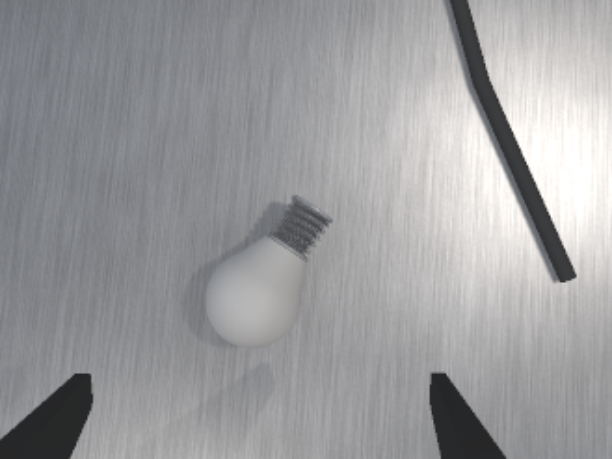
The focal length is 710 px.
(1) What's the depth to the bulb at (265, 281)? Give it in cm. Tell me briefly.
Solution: About 16.1 centimeters from the camera.
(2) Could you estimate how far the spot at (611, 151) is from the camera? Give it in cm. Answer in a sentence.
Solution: That's 18.9 centimeters.
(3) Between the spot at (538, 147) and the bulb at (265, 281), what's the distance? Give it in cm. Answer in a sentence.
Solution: They're about 8.3 centimeters apart.
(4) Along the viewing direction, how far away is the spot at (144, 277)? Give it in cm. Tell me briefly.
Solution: 18.0 centimeters from the camera.
